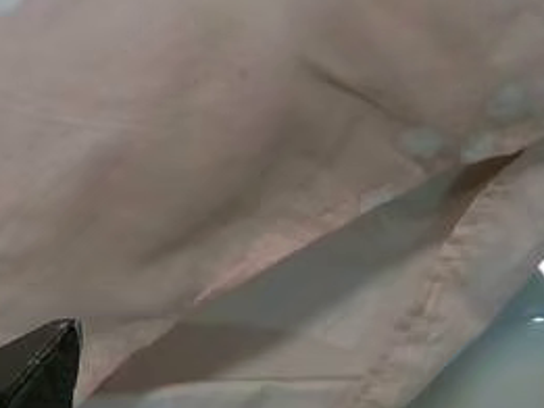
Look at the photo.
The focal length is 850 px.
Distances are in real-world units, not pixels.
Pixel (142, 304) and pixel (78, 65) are 85 millimetres apart.
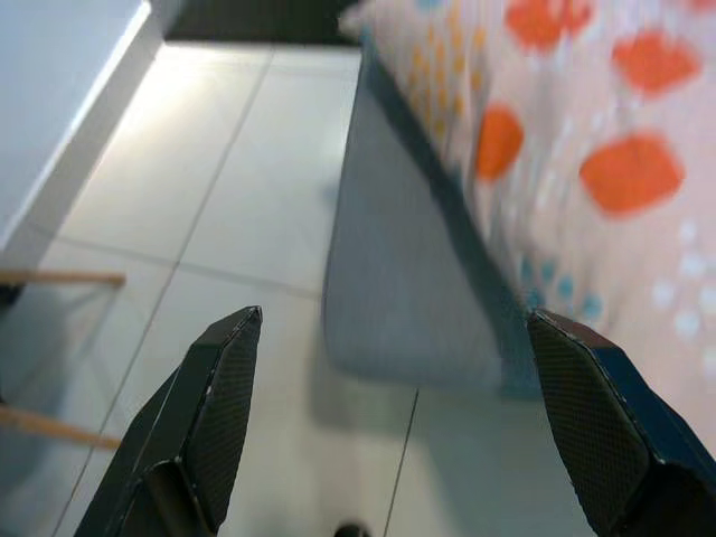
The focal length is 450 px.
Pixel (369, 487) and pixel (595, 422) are 817 millimetres apart.
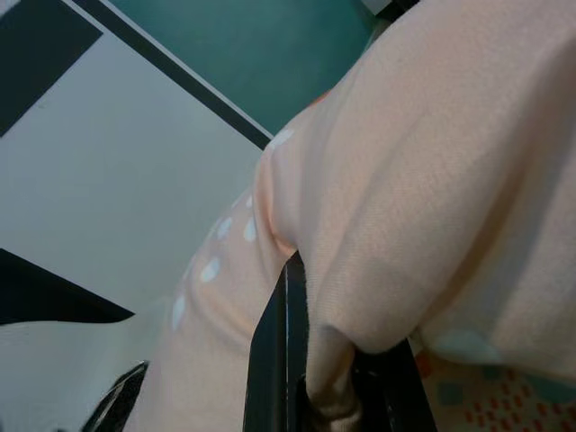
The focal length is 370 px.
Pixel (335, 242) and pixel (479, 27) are 45 millimetres apart.
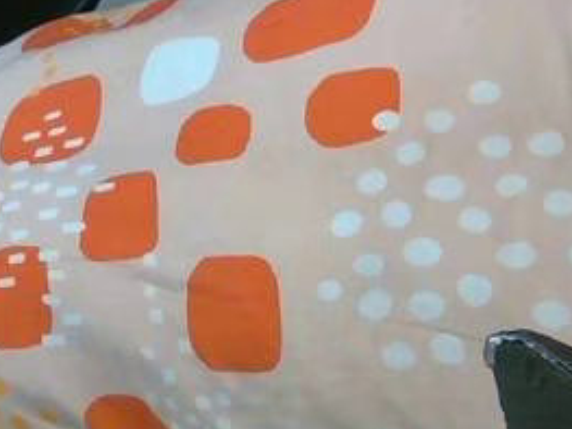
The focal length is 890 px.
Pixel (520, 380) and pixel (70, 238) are 466 millimetres apart.
